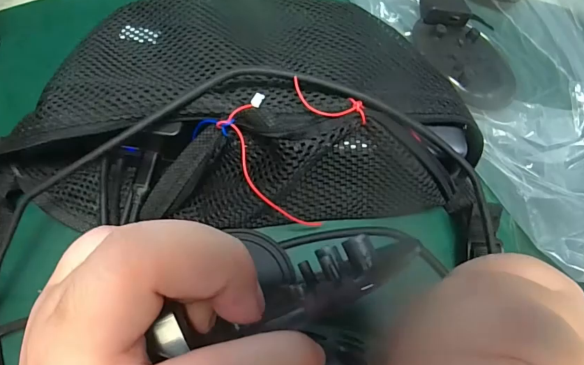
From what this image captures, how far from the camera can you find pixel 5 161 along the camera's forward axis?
0.755 feet

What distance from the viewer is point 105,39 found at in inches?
9.01

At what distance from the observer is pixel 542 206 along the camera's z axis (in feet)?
0.839

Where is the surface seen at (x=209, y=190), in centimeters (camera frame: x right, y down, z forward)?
(-4.4, 0.4, 23.0)

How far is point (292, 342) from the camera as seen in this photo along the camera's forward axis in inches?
3.76

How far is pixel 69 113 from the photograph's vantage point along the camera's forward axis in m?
0.196

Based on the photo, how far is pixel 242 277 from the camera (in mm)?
97

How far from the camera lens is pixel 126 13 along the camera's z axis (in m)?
0.238

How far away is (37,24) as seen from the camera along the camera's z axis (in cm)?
31.1

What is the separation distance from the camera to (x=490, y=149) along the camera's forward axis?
0.275 m
